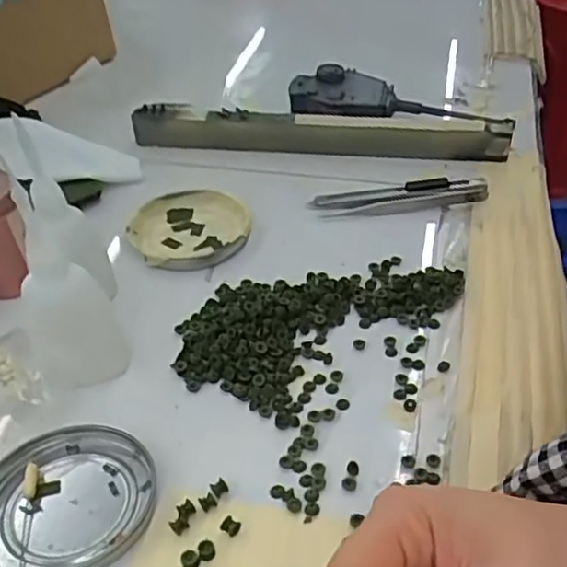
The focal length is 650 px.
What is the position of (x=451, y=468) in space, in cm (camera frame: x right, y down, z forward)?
(8.2, 9.1, 30.5)

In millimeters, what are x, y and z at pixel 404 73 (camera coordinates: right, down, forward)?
(223, -374, 1225)

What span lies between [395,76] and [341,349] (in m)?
0.977

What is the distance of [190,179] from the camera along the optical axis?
1.684 feet

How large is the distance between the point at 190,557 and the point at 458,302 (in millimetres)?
216

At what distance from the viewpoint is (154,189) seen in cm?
51.6

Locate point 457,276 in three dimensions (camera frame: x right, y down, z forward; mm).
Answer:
(110, -4, 405)

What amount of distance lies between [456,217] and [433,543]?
31.3 centimetres

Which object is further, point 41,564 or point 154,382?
point 154,382

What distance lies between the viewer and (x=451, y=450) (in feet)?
1.026

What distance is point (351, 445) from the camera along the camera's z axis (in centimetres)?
31.9

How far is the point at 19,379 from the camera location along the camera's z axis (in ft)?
1.135

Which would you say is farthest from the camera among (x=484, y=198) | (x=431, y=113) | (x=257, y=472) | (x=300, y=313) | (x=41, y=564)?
(x=431, y=113)

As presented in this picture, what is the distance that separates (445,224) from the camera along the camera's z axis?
0.459 metres

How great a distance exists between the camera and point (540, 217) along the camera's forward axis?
1.528ft

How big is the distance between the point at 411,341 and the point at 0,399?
8.60 inches

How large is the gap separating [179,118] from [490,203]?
0.823 feet

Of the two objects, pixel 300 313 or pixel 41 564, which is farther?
pixel 300 313

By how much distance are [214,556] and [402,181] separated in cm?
32.0

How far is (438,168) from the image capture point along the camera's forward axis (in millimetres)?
514

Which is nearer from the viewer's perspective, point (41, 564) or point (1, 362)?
point (41, 564)

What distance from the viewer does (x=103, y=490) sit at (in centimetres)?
31.0

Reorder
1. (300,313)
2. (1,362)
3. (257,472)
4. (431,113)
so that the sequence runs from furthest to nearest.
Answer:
1. (431,113)
2. (300,313)
3. (1,362)
4. (257,472)
